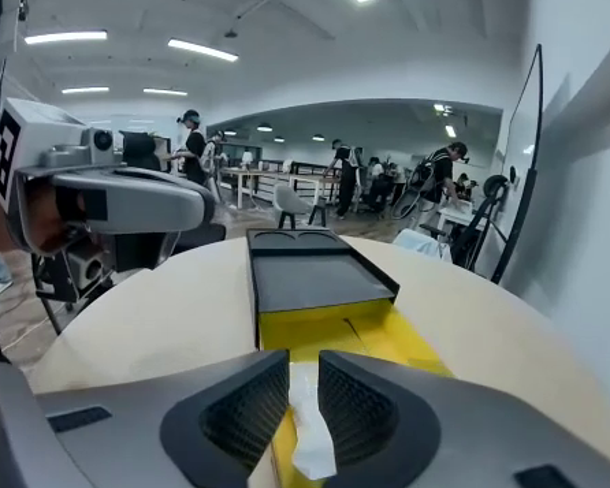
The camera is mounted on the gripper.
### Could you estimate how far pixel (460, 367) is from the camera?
The distance between the lens and pixel (460, 367) is 9.3 in.

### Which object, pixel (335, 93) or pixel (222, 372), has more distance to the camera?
Checking pixel (335, 93) against pixel (222, 372), the farther from the camera turns out to be pixel (335, 93).

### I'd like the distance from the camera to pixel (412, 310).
The estimated depth of pixel (412, 310) from the camera is 14.4 in.

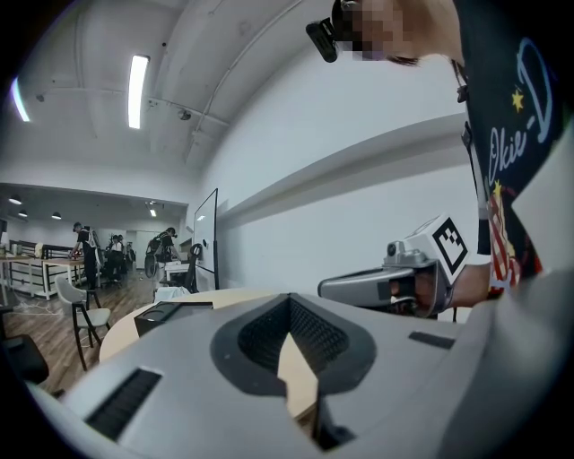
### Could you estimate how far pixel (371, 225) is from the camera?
The distance between the lens and pixel (371, 225) is 23.9 in.

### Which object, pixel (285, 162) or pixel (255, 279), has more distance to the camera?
Checking pixel (285, 162) against pixel (255, 279), the farther from the camera turns out to be pixel (255, 279).

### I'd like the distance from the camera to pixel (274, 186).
The estimated depth of pixel (274, 186) from the camera is 37.3 in.

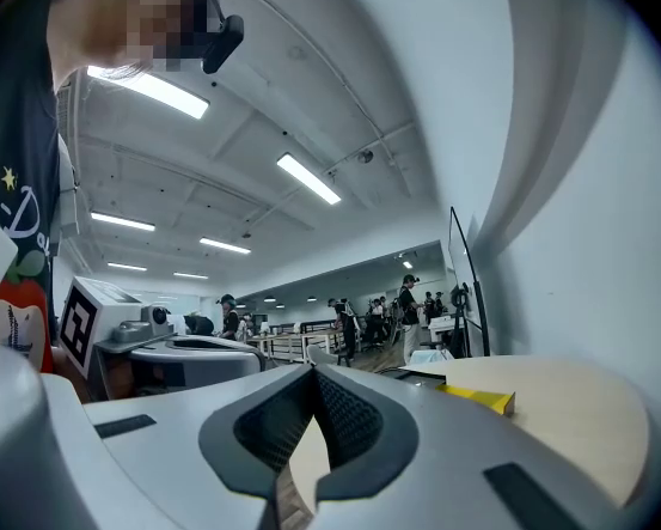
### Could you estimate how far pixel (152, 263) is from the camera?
The distance between the lens and pixel (152, 263) is 164.8 in.

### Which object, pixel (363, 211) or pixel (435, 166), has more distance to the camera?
Checking pixel (363, 211) against pixel (435, 166), the farther from the camera turns out to be pixel (363, 211).

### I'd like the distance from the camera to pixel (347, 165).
The estimated depth of pixel (347, 165) from the camera is 102.0 in.

